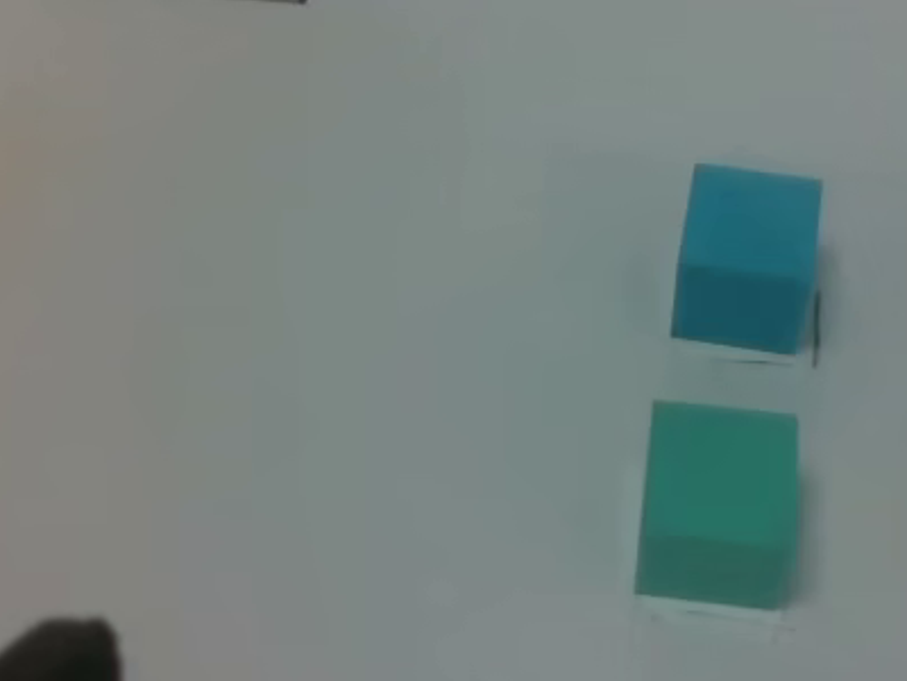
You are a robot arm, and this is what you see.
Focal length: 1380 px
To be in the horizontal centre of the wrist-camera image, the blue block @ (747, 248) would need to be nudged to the left.
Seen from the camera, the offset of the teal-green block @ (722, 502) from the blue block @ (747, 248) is 1.4 centimeters left, 6.9 centimeters down and 5.2 centimeters back.
